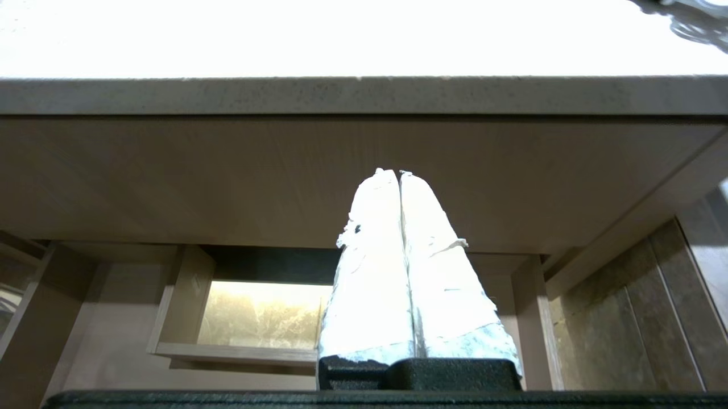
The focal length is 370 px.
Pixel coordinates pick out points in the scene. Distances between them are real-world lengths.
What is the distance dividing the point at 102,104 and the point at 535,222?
47.3 cm

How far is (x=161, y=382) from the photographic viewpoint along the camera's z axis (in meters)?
0.66

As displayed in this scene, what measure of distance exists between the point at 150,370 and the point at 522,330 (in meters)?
0.69

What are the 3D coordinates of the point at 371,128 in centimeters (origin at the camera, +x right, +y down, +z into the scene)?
(0.3, -6.8, 31.4)

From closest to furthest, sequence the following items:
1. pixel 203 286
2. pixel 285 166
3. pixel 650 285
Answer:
1. pixel 285 166
2. pixel 650 285
3. pixel 203 286

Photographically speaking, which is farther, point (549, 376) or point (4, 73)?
point (549, 376)

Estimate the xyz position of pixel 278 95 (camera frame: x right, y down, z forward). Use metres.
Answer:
(-0.065, -0.083, 0.268)

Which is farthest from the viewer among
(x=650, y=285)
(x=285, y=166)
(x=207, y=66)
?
(x=650, y=285)

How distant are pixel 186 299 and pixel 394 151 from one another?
557 mm

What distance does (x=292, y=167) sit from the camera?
0.38 meters

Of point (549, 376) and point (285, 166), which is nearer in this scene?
point (285, 166)

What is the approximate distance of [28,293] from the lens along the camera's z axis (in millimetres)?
650

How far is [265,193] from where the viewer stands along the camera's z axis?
43.0cm

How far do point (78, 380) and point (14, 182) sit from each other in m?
0.46

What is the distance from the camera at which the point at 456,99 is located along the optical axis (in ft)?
0.87

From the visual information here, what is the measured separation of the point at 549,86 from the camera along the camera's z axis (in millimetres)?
254

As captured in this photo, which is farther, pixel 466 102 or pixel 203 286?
pixel 203 286

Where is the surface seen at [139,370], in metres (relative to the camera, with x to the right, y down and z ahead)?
(-0.423, 0.302, 0.671)

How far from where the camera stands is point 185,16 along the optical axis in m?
0.28

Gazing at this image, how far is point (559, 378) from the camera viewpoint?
0.56 meters

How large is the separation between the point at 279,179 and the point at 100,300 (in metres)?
0.59

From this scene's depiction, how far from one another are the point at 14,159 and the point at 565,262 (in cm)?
74.4

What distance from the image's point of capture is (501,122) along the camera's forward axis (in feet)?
0.99
